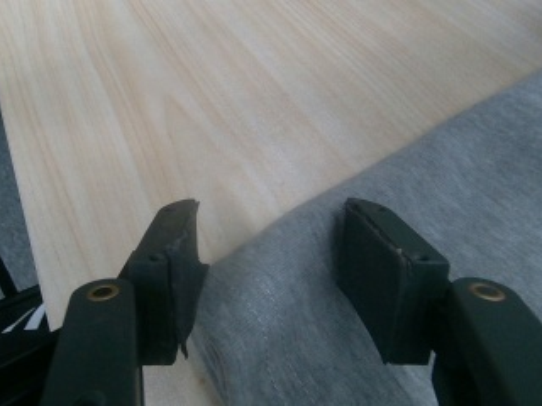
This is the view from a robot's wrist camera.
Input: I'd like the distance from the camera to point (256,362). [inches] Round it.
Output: I'd say 3 inches.
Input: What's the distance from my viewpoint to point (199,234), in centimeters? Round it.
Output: Maybe 12 centimeters.
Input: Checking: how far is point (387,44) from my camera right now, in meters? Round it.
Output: 0.16 meters from the camera.
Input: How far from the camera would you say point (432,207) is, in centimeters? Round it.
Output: Depth: 12 centimeters.
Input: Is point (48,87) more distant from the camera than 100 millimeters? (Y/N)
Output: Y
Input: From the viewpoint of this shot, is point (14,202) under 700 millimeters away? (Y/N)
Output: N
